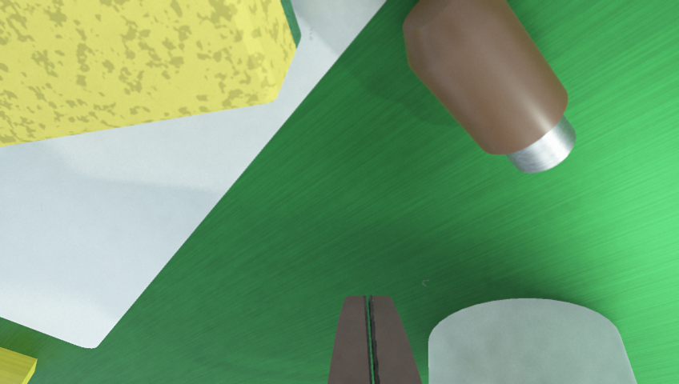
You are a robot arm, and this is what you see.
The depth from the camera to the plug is 89 mm.
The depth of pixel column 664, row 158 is 123 mm.
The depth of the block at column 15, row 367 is 284 mm.
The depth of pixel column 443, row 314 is 193 mm.
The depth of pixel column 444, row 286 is 179 mm.
